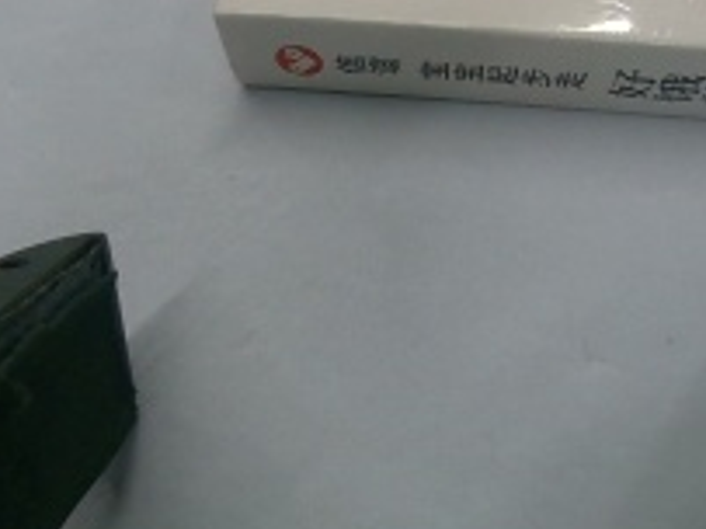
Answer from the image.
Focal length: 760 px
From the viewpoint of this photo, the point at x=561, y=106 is 4.3 in away.
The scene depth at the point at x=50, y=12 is 5.0 in.
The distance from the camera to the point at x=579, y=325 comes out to 3.8 in.
